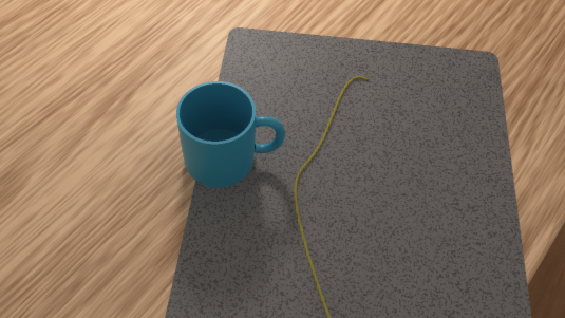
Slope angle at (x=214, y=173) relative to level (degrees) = 89°
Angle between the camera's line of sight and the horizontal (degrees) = 56°
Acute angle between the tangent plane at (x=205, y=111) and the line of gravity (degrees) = 1°
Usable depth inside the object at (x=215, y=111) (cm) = 7.8cm
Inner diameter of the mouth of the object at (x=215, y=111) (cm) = 7.4cm
